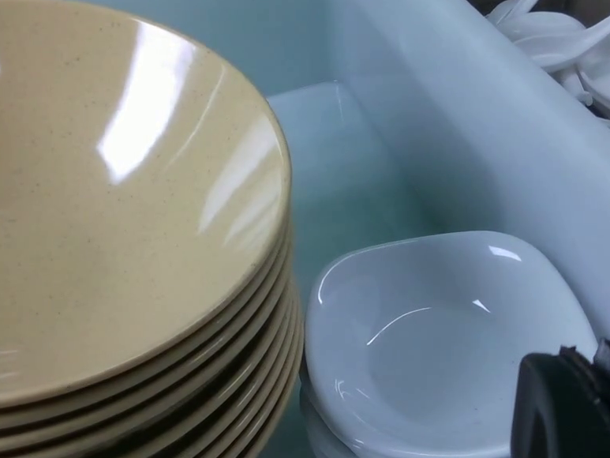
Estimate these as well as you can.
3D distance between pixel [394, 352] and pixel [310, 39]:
36 cm
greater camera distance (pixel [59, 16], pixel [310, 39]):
pixel [310, 39]
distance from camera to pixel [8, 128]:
35 cm
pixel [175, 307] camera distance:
30 cm
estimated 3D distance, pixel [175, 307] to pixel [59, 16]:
16 cm
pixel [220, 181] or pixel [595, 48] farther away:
pixel [595, 48]
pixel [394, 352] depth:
35 cm
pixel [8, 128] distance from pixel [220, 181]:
11 cm
